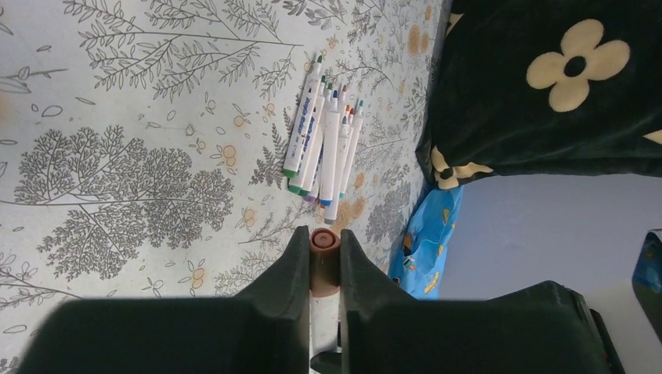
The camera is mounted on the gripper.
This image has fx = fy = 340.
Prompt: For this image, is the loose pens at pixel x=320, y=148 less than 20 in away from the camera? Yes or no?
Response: Yes

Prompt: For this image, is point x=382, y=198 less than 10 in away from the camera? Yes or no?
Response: No

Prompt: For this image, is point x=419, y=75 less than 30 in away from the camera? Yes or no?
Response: Yes

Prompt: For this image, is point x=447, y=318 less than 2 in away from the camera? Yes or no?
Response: Yes

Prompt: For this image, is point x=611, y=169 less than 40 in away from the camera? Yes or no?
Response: Yes

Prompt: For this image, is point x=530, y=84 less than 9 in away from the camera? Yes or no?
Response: No

